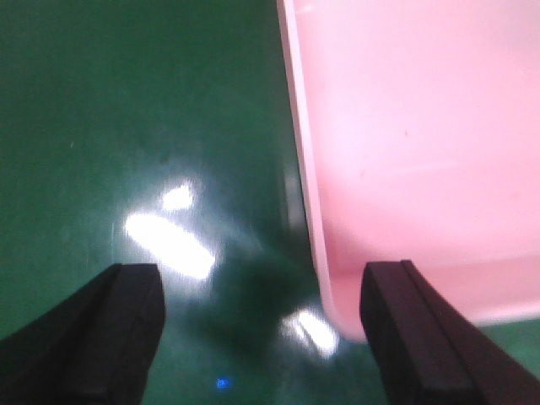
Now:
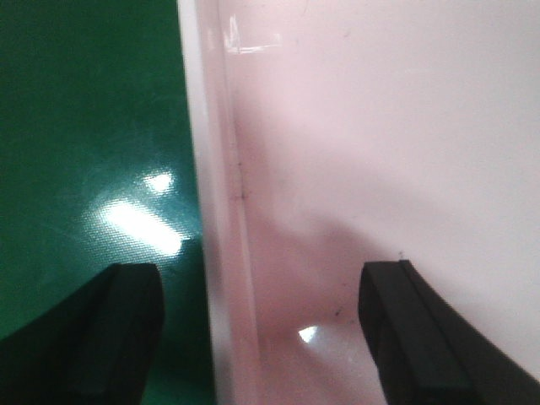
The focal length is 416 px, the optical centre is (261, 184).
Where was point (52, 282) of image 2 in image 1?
[167, 157]
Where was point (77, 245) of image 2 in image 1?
[182, 133]
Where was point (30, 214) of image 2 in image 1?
[150, 113]
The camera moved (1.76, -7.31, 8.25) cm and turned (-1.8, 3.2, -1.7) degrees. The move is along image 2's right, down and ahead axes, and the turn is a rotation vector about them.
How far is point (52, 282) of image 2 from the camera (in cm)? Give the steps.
Match in image 1: (167, 157)
Lens distortion: small
With the camera's turn undone = (167, 157) rotated by (1.8, -3.2, 1.7) degrees = (143, 140)
Parallax in y = 140 - 282 = -142 px
Pixels from centre = 140 - 184 = -44 px
Depth = (focal length * move down - pixels from centre * move ahead) / parallax = (416 * (-7.31) - (-44) * 8.25) / (-142) = (-3040.96 - (-363)) / (-142) = -2677.96 / (-142) = 18.9 cm
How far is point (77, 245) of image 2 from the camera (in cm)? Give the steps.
Match in image 1: (182, 133)
Lens distortion: small
With the camera's turn undone = (182, 133) rotated by (1.8, -3.2, 1.7) degrees = (159, 116)
Parallax in y = 116 - 245 = -129 px
Pixels from centre = 116 - 184 = -68 px
Depth = (focal length * move down - pixels from centre * move ahead) / parallax = (416 * (-7.31) - (-68) * 8.25) / (-129) = (-3040.96 - (-561)) / (-129) = -2479.96 / (-129) = 19.2 cm
